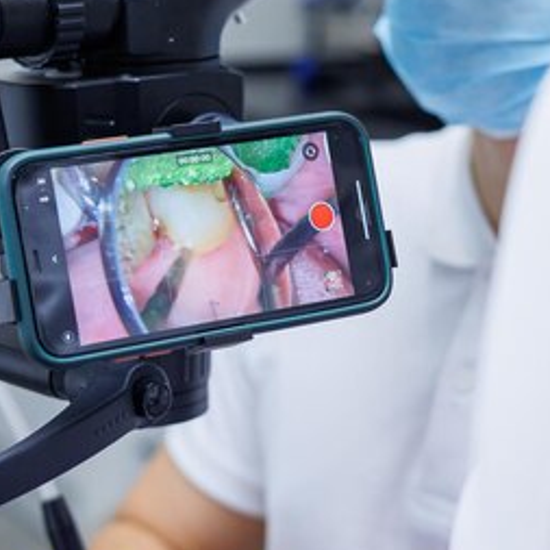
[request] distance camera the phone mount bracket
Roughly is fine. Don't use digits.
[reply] One hundred three centimetres
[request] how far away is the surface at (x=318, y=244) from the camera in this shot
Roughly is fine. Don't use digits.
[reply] One hundred two centimetres
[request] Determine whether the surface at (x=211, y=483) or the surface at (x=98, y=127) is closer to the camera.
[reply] The surface at (x=98, y=127)
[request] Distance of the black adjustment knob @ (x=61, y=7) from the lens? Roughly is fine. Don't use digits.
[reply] One hundred one centimetres
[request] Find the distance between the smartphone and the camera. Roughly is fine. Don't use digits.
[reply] Ninety-eight centimetres
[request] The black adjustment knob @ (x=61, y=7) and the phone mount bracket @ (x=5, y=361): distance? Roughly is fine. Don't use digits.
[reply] Fifteen centimetres
